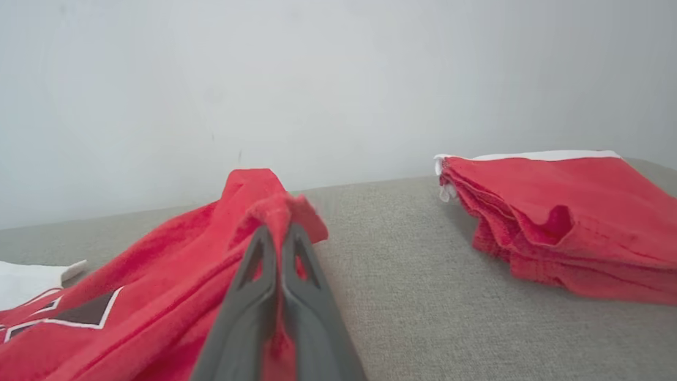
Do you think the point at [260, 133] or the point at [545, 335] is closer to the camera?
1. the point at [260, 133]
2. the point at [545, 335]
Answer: 2.
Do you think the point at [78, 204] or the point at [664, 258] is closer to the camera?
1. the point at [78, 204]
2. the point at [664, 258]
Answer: 2.
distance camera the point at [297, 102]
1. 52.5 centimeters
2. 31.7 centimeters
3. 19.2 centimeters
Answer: 1.
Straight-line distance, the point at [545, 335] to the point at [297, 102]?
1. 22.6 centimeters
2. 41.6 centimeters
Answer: 2.
